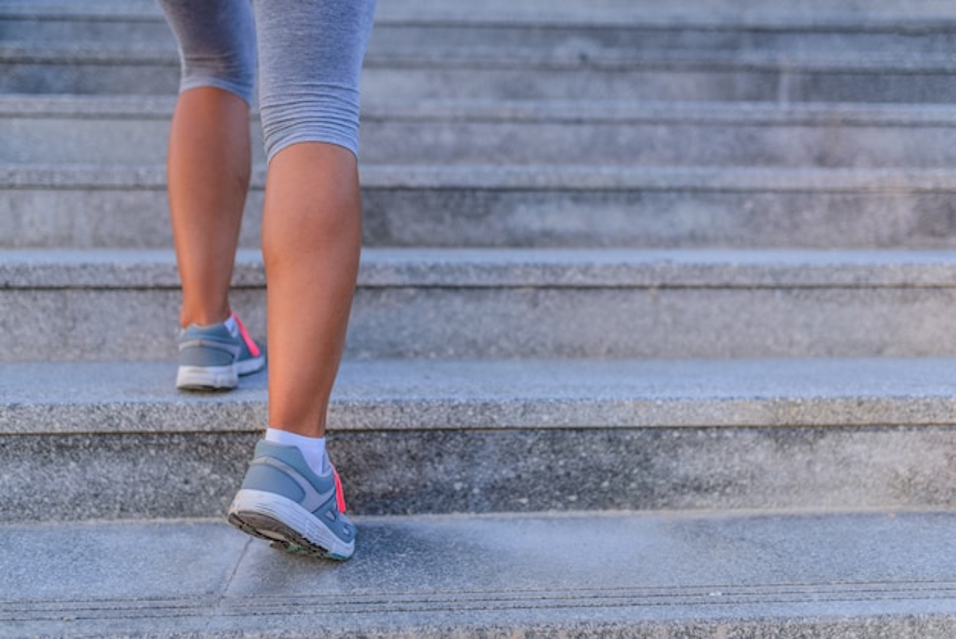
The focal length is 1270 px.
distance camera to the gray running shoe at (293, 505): 4.4 feet
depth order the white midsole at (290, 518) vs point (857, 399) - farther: Point (857, 399)
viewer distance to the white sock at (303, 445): 4.5 feet
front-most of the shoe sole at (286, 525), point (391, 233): The shoe sole at (286, 525)
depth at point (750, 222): 6.6 feet
